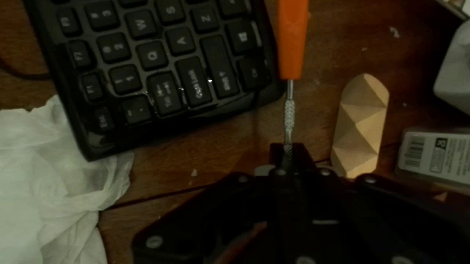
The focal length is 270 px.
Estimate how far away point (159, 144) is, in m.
0.187
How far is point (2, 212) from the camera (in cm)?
15.3
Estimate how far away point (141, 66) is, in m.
0.161
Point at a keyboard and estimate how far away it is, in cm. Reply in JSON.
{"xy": [162, 64], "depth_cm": 16.1}
